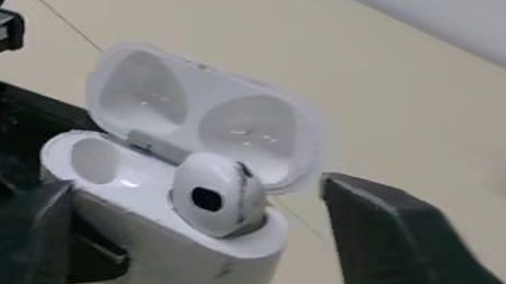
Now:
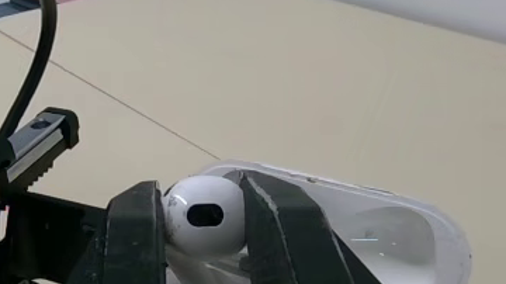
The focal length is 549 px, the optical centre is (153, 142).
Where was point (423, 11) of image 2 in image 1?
[415, 16]
